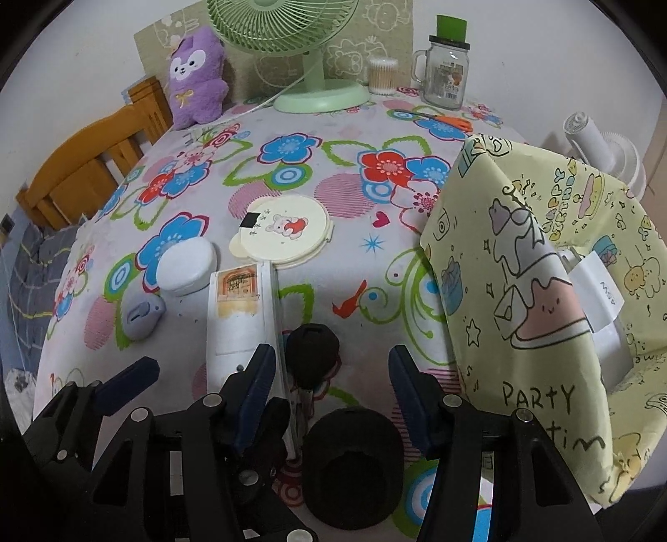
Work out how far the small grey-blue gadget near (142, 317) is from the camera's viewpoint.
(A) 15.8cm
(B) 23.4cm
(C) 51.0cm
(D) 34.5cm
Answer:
A
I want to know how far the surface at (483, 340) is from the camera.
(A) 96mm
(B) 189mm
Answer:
A
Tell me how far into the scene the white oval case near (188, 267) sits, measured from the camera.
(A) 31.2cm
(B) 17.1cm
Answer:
B
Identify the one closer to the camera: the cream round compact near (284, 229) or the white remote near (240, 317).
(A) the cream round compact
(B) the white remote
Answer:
B
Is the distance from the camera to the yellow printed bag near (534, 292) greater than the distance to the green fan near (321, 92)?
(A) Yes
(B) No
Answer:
B
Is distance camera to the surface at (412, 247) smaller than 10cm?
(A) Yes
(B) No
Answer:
B
